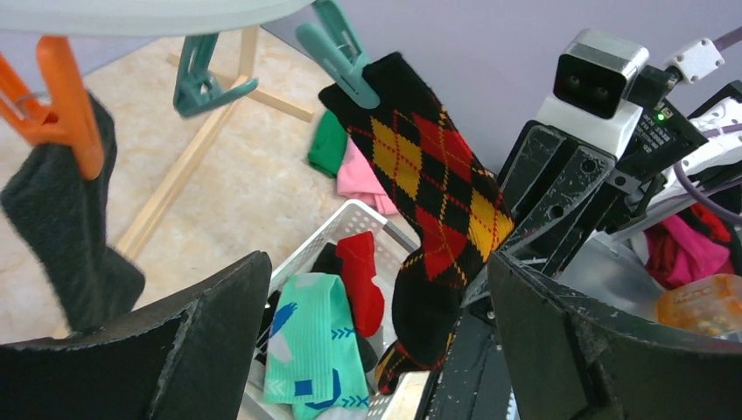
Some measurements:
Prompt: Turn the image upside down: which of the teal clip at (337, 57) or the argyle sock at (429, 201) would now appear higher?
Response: the argyle sock

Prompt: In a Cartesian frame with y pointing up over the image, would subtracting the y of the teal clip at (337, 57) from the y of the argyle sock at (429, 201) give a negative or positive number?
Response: negative

